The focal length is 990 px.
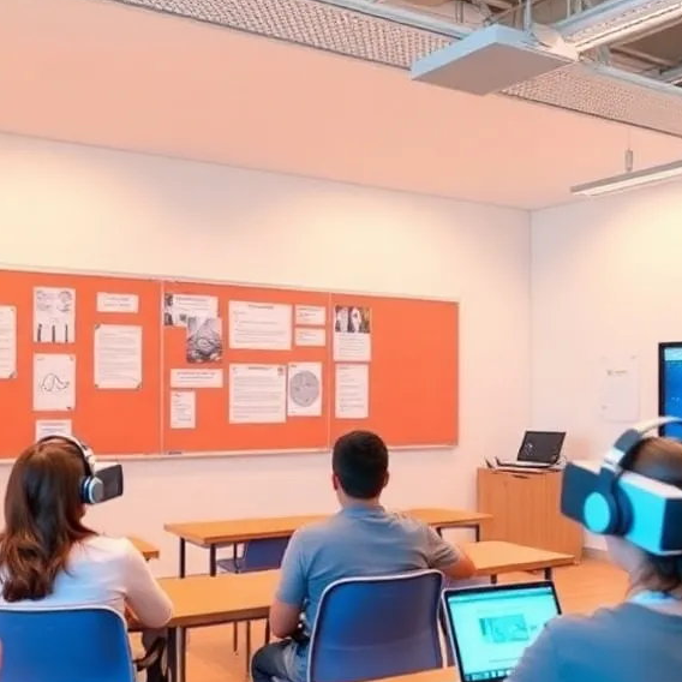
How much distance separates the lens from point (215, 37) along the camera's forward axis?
450cm

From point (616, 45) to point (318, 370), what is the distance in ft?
9.56

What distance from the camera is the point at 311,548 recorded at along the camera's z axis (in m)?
2.80

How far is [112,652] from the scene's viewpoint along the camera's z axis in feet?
7.76

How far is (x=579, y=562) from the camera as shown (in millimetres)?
7498

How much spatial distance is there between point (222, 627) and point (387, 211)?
3.40 m

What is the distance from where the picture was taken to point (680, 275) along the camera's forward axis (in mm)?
6977

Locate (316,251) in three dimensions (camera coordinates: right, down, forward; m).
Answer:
(-0.17, -0.64, 7.20)

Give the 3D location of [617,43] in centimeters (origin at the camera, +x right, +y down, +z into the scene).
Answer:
(160, -171, 580)

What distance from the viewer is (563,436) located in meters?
7.56

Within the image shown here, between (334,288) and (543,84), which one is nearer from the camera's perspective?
(543,84)

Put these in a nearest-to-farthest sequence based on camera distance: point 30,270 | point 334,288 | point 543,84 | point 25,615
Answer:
point 25,615 → point 543,84 → point 30,270 → point 334,288

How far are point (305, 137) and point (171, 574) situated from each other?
2.91 m

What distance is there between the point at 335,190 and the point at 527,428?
258 centimetres

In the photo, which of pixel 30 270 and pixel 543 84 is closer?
pixel 543 84

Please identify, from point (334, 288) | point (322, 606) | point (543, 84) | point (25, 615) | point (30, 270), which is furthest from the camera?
point (334, 288)

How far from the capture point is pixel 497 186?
7443 mm

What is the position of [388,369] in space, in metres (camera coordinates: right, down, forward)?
(0.36, 0.22, 7.43)

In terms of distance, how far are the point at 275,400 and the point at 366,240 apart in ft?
4.64

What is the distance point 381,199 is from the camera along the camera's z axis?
24.6 feet

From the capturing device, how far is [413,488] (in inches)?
295

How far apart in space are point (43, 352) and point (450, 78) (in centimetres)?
350

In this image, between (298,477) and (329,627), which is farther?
(298,477)
